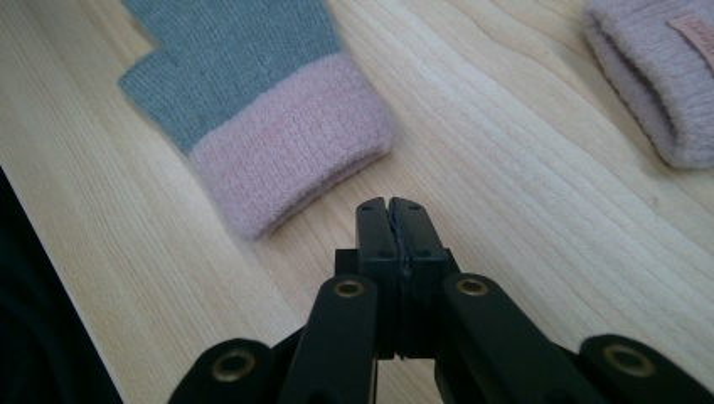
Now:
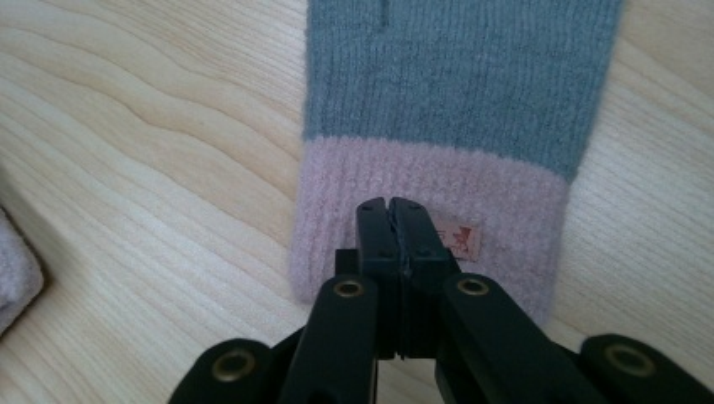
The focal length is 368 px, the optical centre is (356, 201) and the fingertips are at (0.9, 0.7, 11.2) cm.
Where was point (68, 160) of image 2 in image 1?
[411, 54]
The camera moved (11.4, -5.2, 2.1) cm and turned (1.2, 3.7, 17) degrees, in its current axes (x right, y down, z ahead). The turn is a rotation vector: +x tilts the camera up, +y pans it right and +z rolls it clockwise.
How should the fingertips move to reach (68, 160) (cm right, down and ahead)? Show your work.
Same point in image 1: (411, 54)
Lens distortion: small
Corrected for the turn = (411, 54) rotated by (-1.2, -3.7, -17) degrees = (343, 57)
Parallax in x = 343 - 68 = 275 px
Pixels from centre = 343 - 356 = -13 px
Depth = (focal length * move right - pixels from centre * move ahead) / parallax = (368 * 11.4 - (-13) * 2.1) / 275 = (4195.2 - (-27.3)) / 275 = 4222.5 / 275 = 15.4 cm
Right of the camera = (x - centre x) * depth / focal length = (68 - 356) * 15.4 / 368 = -12.1 cm
Down from the camera = (y - centre y) * depth / focal length = (160 - 201) * 15.4 / 368 = -1.7 cm
Offset = (right, down, depth) - fingertips = (-12.1, -1.7, 15.4) - (0.9, 0.7, 11.2) = (-13.0, -2.4, 4.2) cm
Between the fingers? no
